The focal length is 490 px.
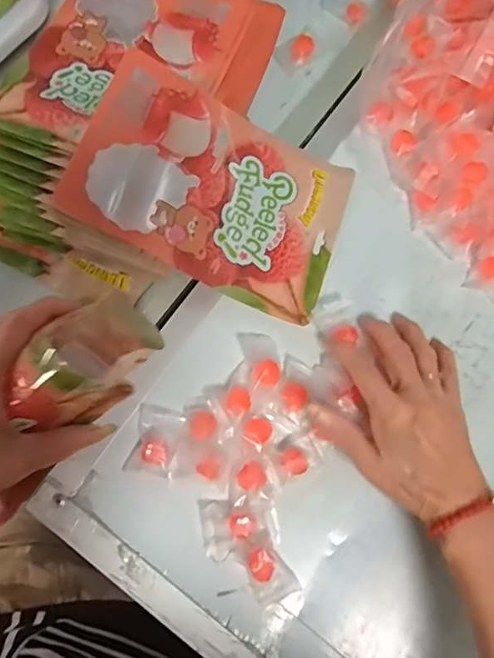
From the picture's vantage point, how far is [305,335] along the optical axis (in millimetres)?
406

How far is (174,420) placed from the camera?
1.266 ft

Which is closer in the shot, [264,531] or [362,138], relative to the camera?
[264,531]

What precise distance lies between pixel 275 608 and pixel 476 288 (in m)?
0.303

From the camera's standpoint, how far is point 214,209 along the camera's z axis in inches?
15.88

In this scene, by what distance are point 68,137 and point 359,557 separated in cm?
39.5

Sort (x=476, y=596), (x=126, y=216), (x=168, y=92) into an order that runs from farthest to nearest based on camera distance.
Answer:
(x=168, y=92) → (x=126, y=216) → (x=476, y=596)

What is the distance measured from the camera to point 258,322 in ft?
1.338

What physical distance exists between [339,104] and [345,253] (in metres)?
0.152

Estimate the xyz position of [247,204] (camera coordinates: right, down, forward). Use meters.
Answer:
(0.000, -0.106, 0.420)

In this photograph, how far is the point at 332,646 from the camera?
359mm

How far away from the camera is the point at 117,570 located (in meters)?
0.363

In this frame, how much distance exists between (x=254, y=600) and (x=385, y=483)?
13.4 cm

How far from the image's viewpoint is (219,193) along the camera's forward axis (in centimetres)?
40.9

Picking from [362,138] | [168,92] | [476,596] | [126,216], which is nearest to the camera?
[476,596]

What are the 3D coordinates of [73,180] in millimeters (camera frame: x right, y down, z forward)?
(-122, -104, 344)

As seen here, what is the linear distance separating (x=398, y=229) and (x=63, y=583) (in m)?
0.442

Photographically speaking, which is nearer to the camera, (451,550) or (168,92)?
(451,550)

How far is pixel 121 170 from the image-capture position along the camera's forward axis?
0.365 metres

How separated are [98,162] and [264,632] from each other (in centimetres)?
36.2

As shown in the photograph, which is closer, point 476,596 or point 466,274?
point 476,596

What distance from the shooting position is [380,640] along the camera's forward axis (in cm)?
36.2

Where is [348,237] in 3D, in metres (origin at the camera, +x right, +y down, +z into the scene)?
(0.089, -0.081, 0.432)
